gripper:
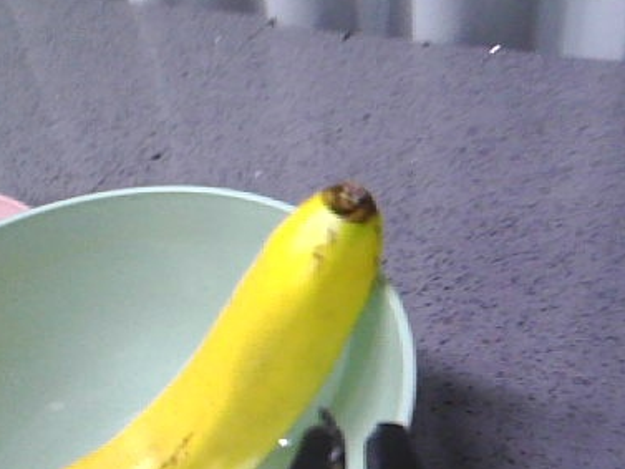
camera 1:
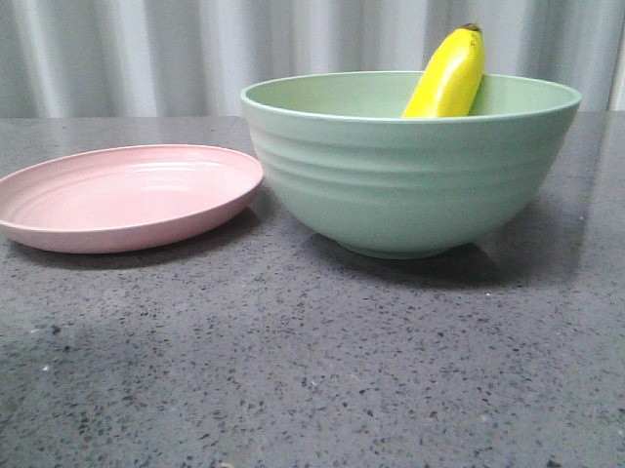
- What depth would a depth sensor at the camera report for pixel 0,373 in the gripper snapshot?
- The camera is 31.8 centimeters from pixel 0,373 in the gripper snapshot.
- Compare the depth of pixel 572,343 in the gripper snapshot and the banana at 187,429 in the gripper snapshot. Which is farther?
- Pixel 572,343 in the gripper snapshot lies farther out.
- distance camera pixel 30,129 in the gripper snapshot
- It's 56.9 centimeters away.
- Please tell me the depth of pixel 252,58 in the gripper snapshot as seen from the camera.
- Its depth is about 62.1 centimeters.
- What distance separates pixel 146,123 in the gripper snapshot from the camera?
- Roughly 56.0 centimeters from the viewpoint.
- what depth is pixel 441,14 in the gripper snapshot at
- Looks like 60.0 centimeters.
